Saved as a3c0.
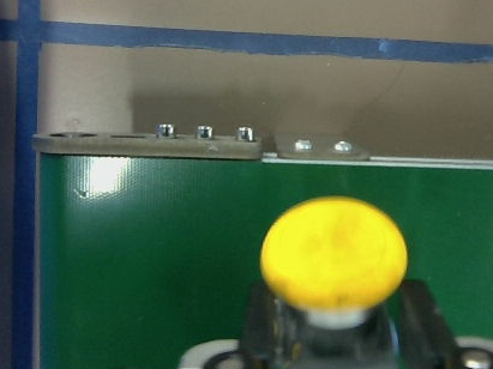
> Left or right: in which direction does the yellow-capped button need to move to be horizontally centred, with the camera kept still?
Left.
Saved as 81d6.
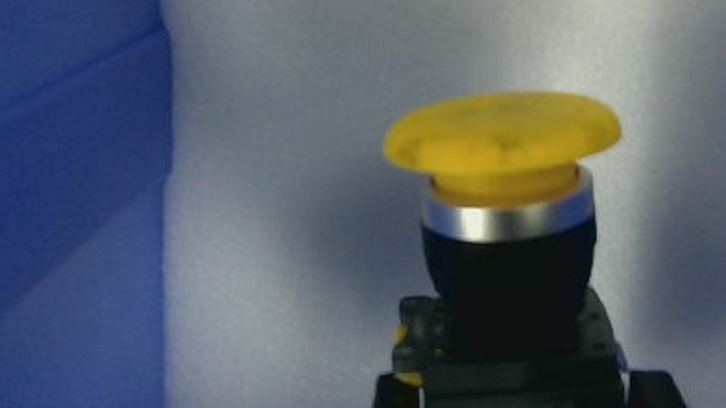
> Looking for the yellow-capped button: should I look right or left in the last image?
Right.
